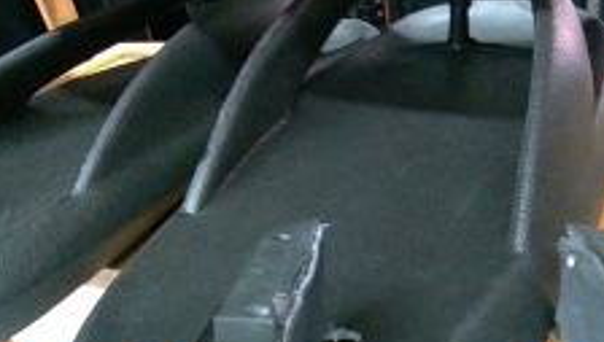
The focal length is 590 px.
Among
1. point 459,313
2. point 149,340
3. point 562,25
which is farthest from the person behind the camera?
point 562,25

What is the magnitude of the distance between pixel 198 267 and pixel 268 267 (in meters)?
0.07

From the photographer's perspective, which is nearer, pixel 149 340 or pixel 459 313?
pixel 459 313

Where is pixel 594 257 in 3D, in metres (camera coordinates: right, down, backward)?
(0.043, 0.013, -0.081)

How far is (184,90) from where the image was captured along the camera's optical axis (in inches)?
7.65

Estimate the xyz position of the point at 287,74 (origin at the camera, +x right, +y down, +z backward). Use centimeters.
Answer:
(-0.4, -3.4, -21.4)

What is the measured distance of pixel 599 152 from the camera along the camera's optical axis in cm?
15.6

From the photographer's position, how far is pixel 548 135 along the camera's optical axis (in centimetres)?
12.8

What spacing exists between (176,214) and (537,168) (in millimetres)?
106

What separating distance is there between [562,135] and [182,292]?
97 millimetres

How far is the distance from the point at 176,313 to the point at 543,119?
0.09 m

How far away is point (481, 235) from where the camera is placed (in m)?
0.13

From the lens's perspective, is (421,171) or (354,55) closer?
(421,171)

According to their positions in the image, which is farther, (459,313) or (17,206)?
(17,206)

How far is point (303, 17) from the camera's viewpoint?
8.55 inches

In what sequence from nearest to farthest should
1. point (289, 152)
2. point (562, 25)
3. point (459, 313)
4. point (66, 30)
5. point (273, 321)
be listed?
point (273, 321), point (459, 313), point (562, 25), point (289, 152), point (66, 30)

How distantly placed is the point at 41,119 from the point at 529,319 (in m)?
0.19

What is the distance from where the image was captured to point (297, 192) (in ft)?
0.58

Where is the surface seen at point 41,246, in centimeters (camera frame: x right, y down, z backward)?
(-6.3, 1.9, -15.4)

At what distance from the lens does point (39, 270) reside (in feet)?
0.50

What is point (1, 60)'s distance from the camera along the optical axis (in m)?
0.23

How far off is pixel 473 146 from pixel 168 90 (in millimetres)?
95

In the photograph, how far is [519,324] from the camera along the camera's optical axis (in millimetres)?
100
